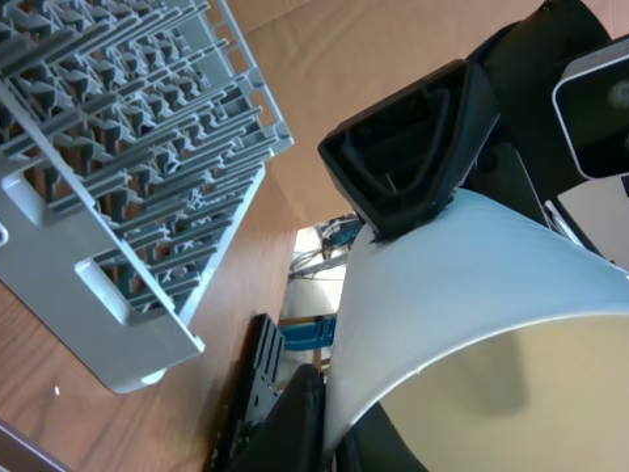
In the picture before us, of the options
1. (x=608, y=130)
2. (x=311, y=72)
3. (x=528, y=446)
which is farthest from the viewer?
(x=311, y=72)

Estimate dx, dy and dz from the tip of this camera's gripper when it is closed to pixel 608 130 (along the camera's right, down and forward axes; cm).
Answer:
(10.8, -7.3, 6.0)

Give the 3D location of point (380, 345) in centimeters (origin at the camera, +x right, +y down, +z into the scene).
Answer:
(1.2, 2.0, 7.8)

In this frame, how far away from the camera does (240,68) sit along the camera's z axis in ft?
2.32

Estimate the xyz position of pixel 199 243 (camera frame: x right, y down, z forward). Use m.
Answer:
(-0.129, 0.008, 0.486)

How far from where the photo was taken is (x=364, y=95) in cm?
79.7

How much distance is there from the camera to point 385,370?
70 mm

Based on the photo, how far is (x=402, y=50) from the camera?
2.482ft

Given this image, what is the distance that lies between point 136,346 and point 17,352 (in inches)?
3.11

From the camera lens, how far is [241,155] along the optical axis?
62.2 centimetres

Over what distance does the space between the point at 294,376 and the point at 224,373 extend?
48.0cm

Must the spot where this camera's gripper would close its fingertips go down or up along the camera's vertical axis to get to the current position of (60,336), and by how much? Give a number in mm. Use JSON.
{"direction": "down", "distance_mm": 45}

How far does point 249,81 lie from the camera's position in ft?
2.23

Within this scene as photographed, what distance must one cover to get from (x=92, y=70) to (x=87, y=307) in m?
0.27

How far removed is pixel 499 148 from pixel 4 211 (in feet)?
0.99

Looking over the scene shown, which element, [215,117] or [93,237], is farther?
[215,117]

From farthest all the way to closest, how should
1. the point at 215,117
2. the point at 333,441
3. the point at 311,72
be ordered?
the point at 311,72
the point at 215,117
the point at 333,441

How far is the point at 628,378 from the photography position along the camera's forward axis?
0.347 feet

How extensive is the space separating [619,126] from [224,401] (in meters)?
0.48

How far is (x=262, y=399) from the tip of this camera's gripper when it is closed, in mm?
482

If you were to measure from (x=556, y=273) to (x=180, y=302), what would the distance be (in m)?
0.37

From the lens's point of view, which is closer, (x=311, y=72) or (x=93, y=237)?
(x=93, y=237)

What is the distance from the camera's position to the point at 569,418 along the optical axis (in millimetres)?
118

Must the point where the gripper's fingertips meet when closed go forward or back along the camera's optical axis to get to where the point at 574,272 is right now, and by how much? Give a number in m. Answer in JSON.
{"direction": "back", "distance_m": 0.019}

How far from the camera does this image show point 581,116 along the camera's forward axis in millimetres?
157

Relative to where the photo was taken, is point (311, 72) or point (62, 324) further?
point (311, 72)

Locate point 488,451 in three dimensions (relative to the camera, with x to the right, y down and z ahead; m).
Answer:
(0.052, 0.064, 0.124)
